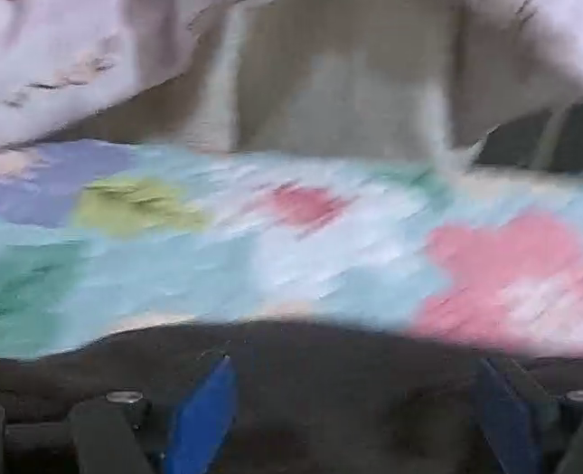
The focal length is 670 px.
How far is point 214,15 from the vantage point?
399mm

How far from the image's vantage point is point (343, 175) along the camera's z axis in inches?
16.32

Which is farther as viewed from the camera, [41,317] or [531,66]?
[531,66]

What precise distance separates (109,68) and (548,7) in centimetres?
32.5

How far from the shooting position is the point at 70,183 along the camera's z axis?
0.367 meters

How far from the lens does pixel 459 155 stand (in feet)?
2.097

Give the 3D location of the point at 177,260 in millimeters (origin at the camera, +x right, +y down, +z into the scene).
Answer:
(-55, 11, 327)

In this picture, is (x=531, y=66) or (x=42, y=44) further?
(x=531, y=66)

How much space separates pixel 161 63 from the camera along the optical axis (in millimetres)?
439

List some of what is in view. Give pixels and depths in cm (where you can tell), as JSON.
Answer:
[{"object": "flowered bedspread", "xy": [159, 238], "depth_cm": 33.8}, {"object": "dark brown garment", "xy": [322, 383]}]

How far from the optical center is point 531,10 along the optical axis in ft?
1.556

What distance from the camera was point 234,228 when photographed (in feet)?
1.155

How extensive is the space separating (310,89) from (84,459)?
1.844 feet

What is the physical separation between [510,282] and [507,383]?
0.253 metres

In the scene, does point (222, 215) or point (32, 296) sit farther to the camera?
point (222, 215)

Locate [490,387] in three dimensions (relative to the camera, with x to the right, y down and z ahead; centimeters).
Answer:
(3.8, 2.9, 12.4)

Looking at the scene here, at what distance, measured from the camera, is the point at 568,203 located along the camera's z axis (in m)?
0.432
